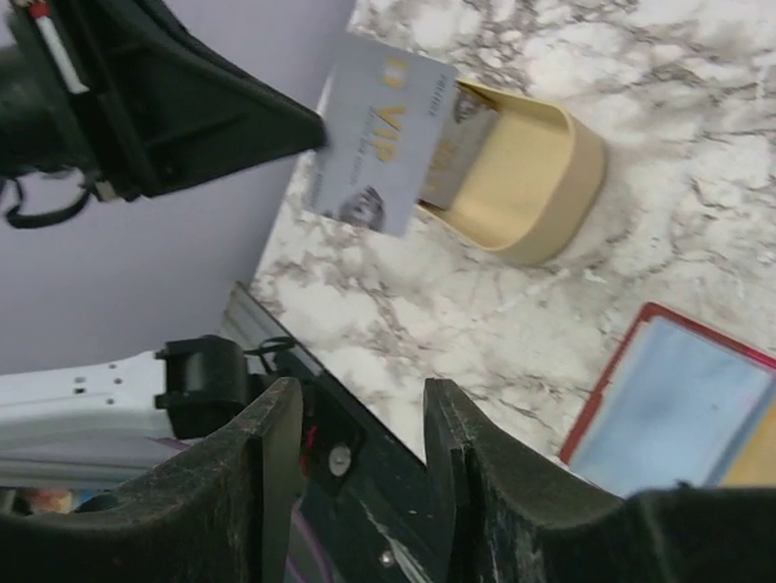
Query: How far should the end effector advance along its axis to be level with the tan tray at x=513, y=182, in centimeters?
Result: 27.0 cm.
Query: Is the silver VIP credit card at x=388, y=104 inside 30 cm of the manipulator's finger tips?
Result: Yes.
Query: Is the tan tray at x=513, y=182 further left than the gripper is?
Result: No.
